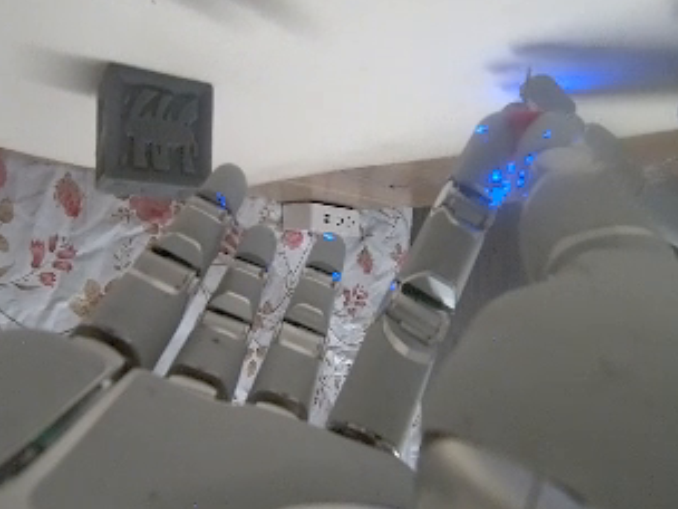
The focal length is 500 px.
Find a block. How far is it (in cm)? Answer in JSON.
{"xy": [155, 106], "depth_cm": 25.8}
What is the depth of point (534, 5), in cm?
18.5
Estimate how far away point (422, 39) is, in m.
0.213
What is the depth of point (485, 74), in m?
0.250
